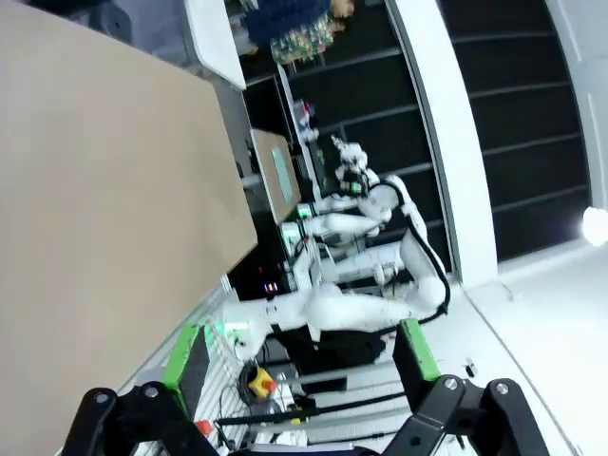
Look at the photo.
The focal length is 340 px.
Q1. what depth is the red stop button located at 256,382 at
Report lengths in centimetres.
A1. 112.8 centimetres

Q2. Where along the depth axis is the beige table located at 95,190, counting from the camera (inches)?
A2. 18.4 inches

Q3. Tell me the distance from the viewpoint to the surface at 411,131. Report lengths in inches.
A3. 164.1 inches

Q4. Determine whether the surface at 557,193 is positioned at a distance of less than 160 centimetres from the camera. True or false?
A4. false

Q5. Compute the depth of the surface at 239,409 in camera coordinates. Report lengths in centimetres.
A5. 103.9 centimetres

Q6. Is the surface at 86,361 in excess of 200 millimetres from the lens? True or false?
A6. true

